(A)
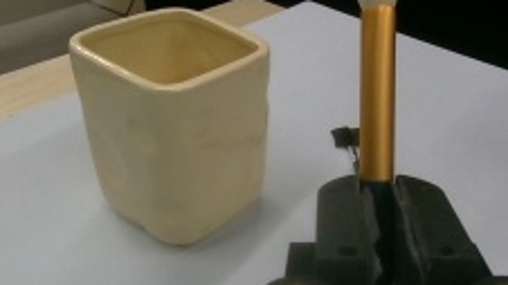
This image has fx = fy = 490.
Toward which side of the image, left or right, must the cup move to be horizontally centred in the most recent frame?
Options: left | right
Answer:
right
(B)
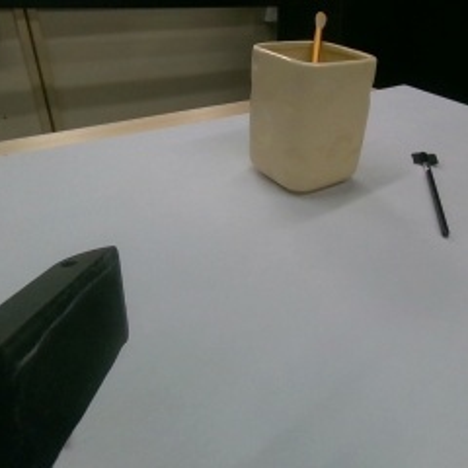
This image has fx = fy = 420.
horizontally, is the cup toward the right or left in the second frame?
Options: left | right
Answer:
right
